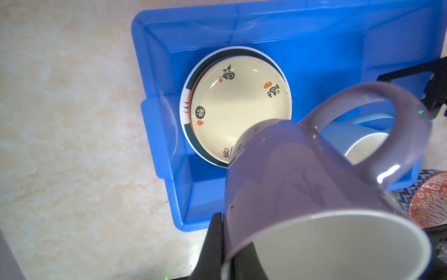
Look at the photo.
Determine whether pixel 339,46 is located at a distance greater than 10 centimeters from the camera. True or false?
True
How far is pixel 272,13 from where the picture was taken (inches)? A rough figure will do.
About 7 inches.
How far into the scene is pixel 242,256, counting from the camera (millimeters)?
Estimated at 62 millimeters.
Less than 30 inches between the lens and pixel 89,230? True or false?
True
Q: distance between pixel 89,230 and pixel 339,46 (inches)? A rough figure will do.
I'd say 22 inches.
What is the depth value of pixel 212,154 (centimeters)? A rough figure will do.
Estimated at 24 centimeters.
